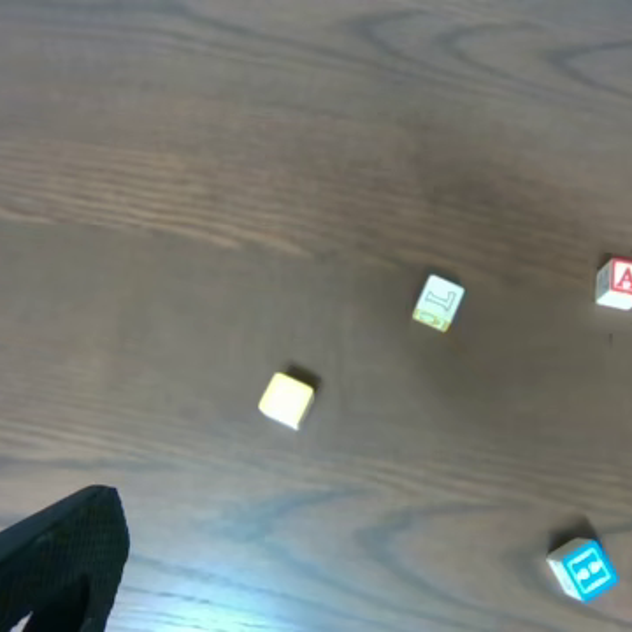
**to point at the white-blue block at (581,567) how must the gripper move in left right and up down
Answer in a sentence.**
The alignment correction needed for the white-blue block at (581,567) in the gripper's own frame is 13.9cm right and 25.7cm down.

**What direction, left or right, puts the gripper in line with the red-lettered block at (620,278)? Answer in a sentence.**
Relative to the end effector, the red-lettered block at (620,278) falls on the right.

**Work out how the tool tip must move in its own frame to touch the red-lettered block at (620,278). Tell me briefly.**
It's 19.3cm right, 10.3cm down and 35.8cm forward.

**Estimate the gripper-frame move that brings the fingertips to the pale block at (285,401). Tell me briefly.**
The gripper should go 7.0cm left, 16.5cm down and 27.4cm forward.

